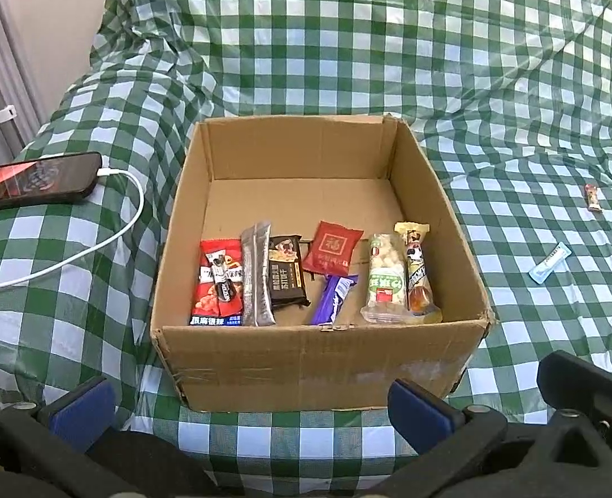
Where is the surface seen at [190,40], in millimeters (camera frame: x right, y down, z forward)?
(-200, -387, 687)

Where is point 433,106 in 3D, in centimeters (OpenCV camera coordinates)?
(23.8, -26.2, 72.3)

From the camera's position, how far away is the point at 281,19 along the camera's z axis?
68.3cm

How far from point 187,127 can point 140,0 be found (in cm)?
27.7

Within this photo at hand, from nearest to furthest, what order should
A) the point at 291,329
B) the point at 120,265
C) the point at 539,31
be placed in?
1. the point at 291,329
2. the point at 120,265
3. the point at 539,31

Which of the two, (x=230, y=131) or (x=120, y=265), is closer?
(x=120, y=265)

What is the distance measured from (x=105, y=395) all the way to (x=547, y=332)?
0.490m

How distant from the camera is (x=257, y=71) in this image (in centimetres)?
72.8

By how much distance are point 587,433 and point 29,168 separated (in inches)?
19.97

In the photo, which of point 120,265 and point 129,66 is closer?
point 120,265

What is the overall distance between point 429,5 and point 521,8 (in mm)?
205

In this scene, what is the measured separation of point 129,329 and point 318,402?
0.664 ft

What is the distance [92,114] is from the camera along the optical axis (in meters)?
0.499

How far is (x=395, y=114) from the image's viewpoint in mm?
706

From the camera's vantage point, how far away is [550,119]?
0.743m

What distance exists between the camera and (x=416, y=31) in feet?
2.271

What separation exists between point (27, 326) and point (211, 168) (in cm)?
36.0

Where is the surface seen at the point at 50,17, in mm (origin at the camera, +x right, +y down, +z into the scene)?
(-598, -586, 777)

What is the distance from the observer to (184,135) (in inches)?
26.19

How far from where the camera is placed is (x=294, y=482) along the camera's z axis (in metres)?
0.369

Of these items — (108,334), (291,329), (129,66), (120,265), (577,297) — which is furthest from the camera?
(129,66)

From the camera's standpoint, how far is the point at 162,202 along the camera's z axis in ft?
1.839
